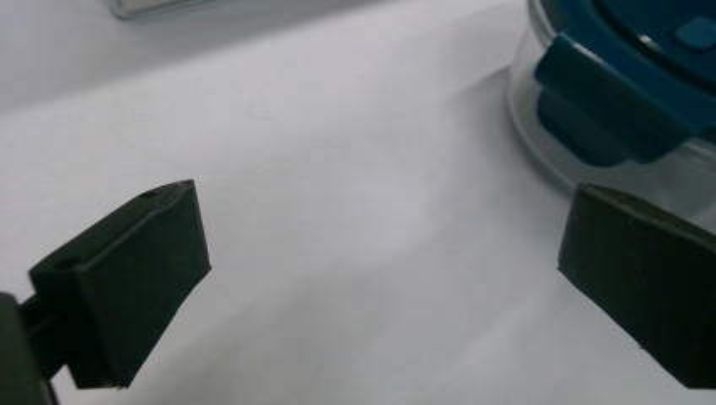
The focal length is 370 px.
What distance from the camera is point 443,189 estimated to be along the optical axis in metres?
0.162

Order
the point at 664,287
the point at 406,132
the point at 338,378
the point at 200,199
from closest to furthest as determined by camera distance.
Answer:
1. the point at 664,287
2. the point at 338,378
3. the point at 200,199
4. the point at 406,132

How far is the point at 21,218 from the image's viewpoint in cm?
13.4

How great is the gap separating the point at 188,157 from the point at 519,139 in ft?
0.514

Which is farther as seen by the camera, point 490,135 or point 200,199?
point 490,135

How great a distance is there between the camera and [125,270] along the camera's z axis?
63mm

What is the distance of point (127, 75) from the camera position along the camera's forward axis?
17.8 centimetres

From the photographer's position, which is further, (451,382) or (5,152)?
(5,152)

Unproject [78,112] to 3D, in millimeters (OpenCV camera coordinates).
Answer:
(-126, -41, 163)

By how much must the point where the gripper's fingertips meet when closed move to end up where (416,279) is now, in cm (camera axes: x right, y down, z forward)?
(1.7, 3.3, 3.0)

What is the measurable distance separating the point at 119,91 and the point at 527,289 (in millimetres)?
200

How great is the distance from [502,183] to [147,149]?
6.18 inches

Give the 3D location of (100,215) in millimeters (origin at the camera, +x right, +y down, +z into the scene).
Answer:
(-98, 5, 138)

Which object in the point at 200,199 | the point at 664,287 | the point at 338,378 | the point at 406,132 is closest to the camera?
the point at 664,287

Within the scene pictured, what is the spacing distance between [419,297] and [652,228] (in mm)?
78

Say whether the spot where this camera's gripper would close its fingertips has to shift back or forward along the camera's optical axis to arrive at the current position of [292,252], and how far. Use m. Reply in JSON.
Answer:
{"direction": "forward", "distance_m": 0.030}

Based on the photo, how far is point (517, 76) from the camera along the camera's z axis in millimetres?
209

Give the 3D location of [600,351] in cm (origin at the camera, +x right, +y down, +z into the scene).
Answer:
(8.7, 5.4, 13.1)

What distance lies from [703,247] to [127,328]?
100mm

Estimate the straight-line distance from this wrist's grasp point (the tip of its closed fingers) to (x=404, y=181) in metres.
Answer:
0.056

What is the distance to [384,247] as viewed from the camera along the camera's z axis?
0.143 metres

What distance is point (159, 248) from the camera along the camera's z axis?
7.2 centimetres

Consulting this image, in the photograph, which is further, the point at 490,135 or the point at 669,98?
the point at 490,135

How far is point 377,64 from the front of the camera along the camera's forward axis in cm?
20.1

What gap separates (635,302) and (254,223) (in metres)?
0.119

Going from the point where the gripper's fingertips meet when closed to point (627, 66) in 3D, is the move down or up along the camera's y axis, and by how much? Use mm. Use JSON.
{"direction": "up", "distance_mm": 41}

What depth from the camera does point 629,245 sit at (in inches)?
2.94
